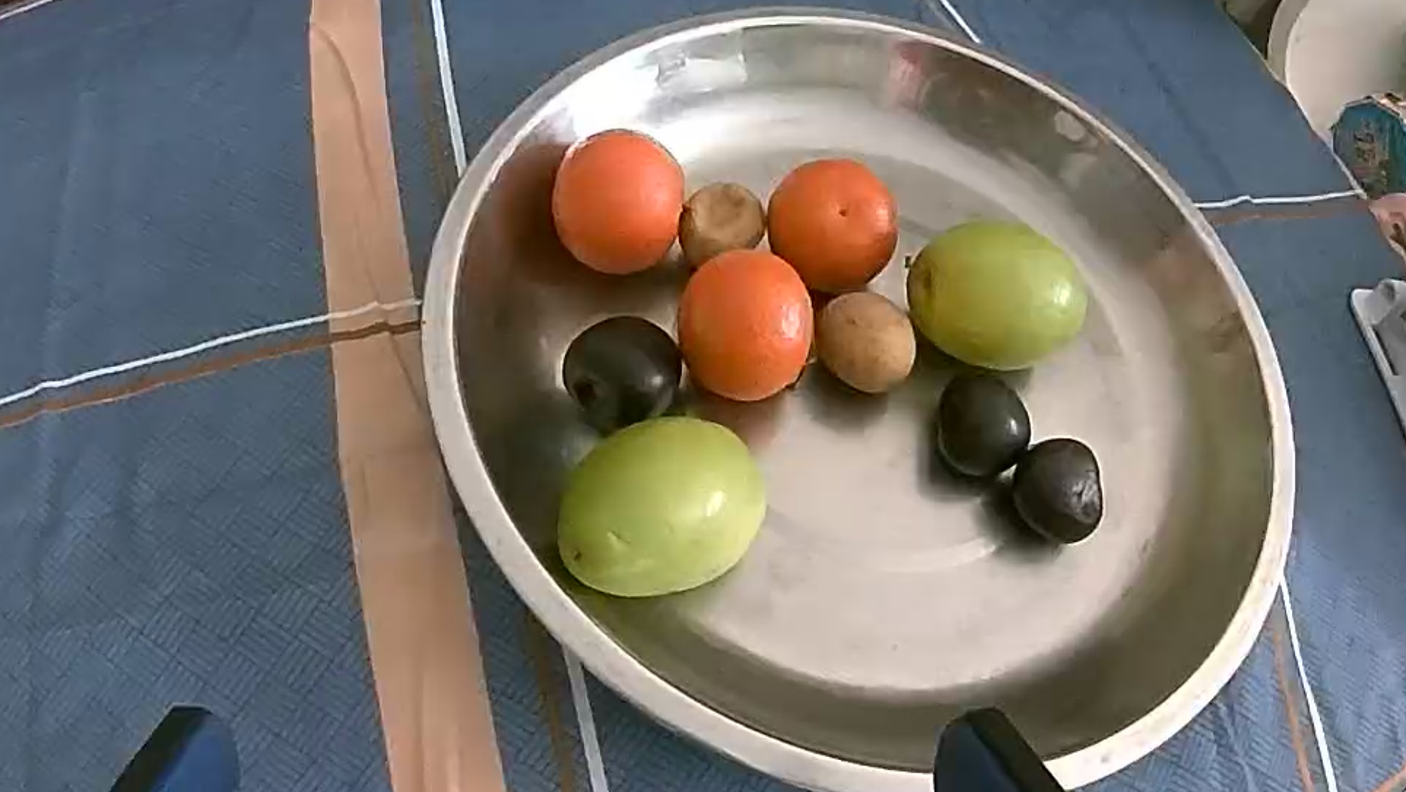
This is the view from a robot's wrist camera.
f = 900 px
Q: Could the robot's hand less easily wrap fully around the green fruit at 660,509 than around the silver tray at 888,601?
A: no
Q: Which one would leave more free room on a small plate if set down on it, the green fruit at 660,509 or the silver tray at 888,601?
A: the green fruit
